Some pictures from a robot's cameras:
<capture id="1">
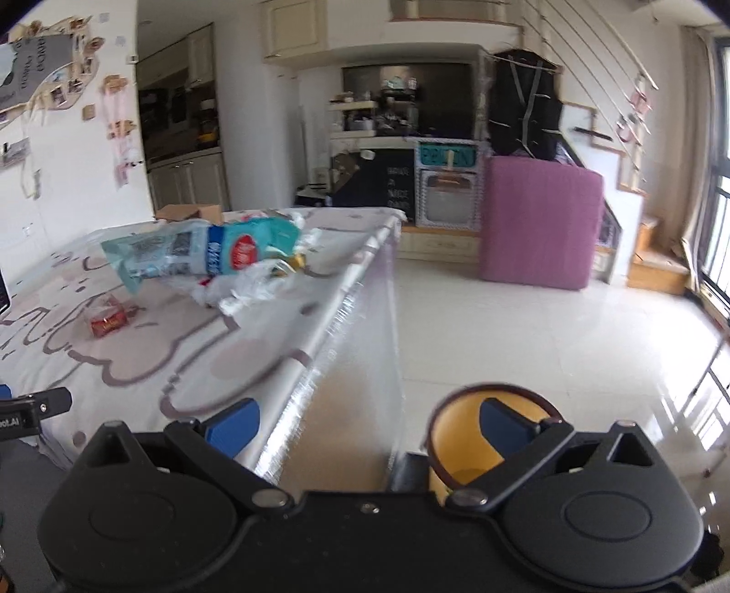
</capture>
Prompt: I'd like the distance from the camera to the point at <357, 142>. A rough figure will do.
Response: 206 cm

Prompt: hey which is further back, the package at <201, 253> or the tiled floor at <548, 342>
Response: the tiled floor

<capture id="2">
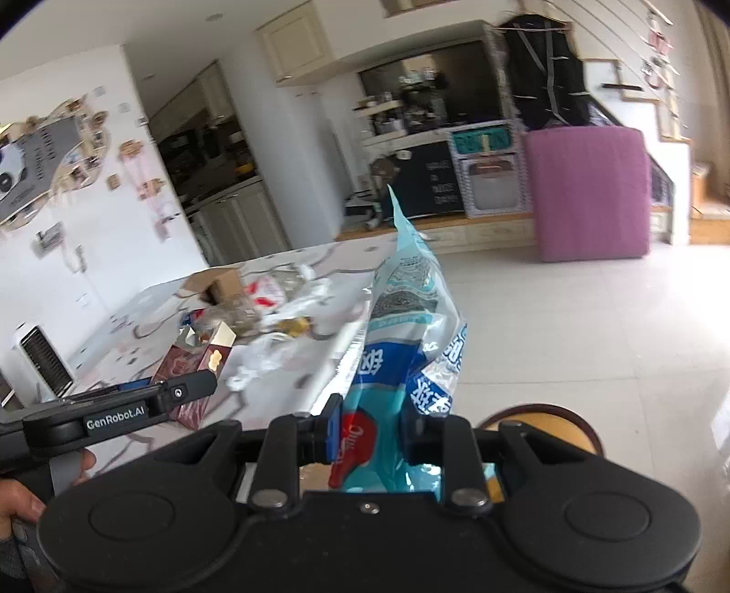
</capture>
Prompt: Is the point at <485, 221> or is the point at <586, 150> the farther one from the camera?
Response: the point at <485, 221>

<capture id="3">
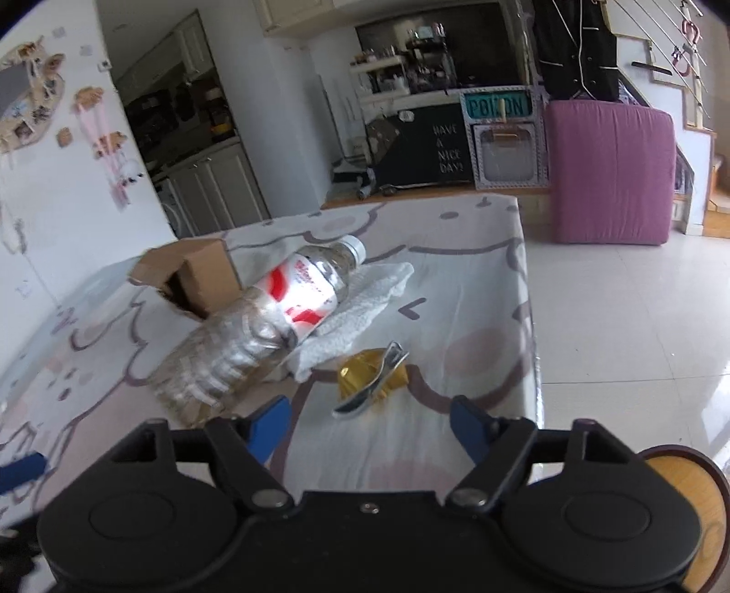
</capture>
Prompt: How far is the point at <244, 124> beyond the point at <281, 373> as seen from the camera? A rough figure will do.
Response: 163 cm

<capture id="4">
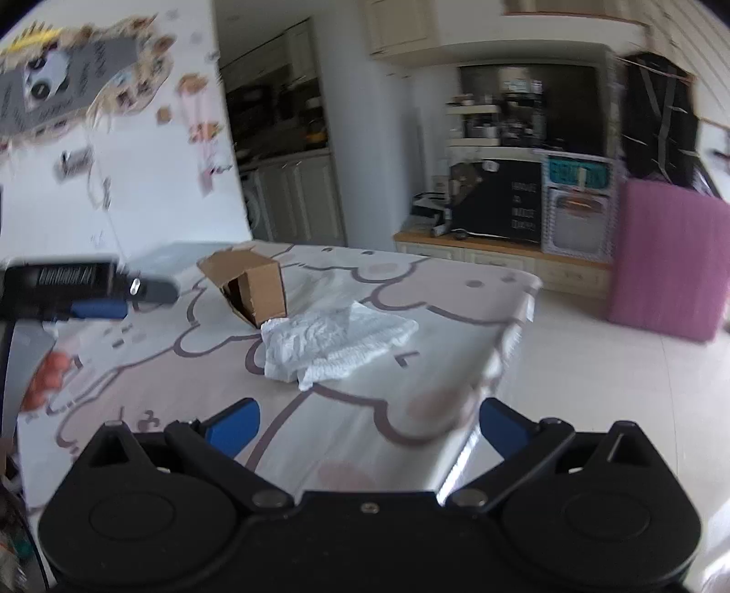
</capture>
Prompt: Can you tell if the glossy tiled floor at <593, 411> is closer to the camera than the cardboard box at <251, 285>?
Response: no

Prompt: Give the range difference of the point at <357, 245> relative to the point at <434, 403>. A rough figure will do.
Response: 226 cm

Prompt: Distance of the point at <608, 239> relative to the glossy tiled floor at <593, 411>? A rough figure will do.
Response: 98 cm

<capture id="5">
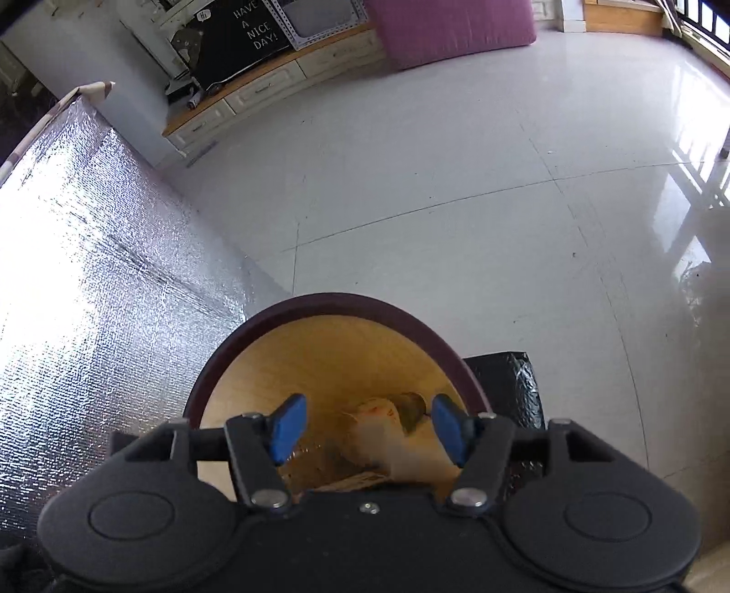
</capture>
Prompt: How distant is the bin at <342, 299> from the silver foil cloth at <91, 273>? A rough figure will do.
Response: 28 cm

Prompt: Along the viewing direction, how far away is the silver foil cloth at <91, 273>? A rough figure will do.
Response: 26 cm

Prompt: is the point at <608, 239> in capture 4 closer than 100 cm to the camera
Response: no

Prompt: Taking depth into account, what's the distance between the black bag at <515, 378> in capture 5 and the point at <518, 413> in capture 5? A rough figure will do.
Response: 5 cm

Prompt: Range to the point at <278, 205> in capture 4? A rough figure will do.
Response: 282 cm

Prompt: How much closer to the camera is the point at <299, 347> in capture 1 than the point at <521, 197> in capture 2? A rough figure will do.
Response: 154 cm

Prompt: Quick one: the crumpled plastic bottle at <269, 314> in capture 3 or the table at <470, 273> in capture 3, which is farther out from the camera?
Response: the table

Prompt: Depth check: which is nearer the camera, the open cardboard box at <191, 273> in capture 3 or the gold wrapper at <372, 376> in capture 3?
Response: the gold wrapper

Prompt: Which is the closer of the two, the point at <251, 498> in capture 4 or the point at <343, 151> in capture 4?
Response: the point at <251, 498> in capture 4

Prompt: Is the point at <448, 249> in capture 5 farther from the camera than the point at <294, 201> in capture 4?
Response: no

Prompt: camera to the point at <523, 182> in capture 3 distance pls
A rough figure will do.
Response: 167 cm

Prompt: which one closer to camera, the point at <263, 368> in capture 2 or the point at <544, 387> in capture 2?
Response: the point at <263, 368> in capture 2

